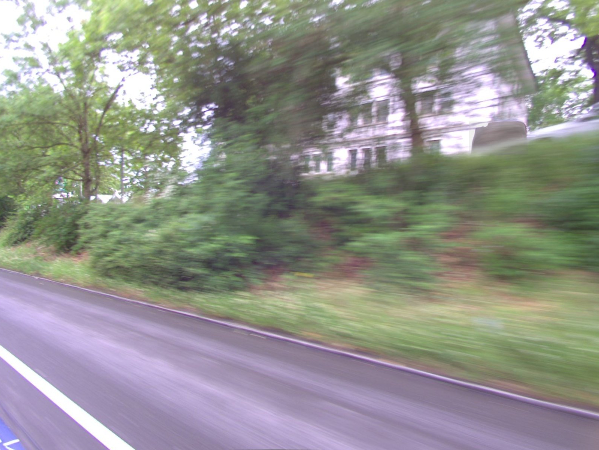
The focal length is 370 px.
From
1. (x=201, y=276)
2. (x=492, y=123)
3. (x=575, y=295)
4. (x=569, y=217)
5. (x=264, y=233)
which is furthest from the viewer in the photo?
(x=264, y=233)

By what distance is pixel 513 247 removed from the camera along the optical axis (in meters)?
6.85

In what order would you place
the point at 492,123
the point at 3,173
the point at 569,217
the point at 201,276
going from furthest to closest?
the point at 3,173, the point at 201,276, the point at 492,123, the point at 569,217

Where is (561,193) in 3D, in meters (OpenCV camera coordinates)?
(4.86, -0.57, 7.27)

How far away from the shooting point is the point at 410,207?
693cm

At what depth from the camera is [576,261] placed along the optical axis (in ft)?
18.5

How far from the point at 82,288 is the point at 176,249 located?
4980 mm

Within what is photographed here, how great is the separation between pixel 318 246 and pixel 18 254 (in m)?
19.7

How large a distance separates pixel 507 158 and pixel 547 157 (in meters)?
0.83

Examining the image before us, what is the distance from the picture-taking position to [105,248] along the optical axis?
34.1ft

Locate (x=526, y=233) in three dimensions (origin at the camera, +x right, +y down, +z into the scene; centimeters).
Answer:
(356, 12, 612)

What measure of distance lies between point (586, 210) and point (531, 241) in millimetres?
922

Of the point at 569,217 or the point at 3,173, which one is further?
the point at 3,173

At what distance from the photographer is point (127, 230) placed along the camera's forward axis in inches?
428

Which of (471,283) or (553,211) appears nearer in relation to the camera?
(471,283)

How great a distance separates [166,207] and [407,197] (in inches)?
304

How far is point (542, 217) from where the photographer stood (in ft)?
24.3

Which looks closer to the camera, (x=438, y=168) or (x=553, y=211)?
(x=553, y=211)

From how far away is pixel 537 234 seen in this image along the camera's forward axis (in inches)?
239

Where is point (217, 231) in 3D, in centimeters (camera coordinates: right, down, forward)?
(-184, 15, 823)

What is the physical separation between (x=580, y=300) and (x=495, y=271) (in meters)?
1.12

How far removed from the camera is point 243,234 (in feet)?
25.3

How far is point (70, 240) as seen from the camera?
54.7 feet
